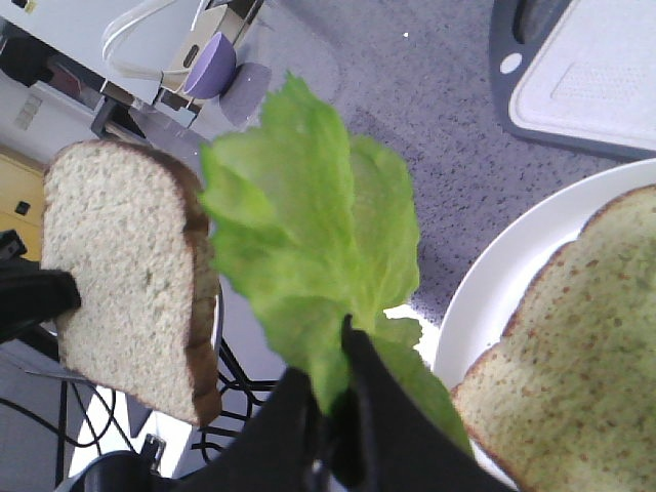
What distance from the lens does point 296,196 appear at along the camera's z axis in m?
0.104

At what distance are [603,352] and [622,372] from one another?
0.010m

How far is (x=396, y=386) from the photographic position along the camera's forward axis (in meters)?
0.087

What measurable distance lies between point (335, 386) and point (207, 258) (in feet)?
0.531

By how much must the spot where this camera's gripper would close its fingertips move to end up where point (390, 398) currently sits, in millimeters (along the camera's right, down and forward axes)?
(8, -5, -33)

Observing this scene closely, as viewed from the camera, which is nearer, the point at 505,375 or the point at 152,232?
the point at 505,375

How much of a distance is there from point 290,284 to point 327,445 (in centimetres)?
3.1

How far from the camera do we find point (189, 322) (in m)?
0.243

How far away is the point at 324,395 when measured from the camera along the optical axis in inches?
3.42

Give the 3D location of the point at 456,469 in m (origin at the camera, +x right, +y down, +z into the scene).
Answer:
(0.017, 0.030, 0.064)

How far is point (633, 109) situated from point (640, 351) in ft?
0.435

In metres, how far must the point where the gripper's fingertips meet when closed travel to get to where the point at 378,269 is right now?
0.028

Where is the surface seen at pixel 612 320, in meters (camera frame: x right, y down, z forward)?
(0.109, 0.033, 0.192)

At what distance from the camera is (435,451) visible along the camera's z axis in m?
0.069

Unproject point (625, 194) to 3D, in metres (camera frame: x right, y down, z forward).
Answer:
(0.128, -0.017, 0.216)

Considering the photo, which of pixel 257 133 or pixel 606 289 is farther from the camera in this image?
pixel 606 289

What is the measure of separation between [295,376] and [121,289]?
7.60 inches

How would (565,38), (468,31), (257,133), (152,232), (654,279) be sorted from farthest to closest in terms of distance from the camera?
(468,31)
(565,38)
(152,232)
(654,279)
(257,133)

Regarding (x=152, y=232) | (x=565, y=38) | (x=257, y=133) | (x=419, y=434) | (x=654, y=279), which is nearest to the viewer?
(x=419, y=434)

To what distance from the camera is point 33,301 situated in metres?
0.272

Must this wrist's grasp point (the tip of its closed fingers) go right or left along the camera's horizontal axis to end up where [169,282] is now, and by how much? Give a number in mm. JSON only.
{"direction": "left", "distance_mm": 78}

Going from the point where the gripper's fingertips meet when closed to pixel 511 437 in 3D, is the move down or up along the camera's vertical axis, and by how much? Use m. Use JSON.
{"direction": "down", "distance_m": 0.048}

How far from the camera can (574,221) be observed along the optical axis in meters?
0.242

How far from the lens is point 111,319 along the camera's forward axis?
0.267m

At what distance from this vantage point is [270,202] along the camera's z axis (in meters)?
0.100

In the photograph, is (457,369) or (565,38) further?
(565,38)
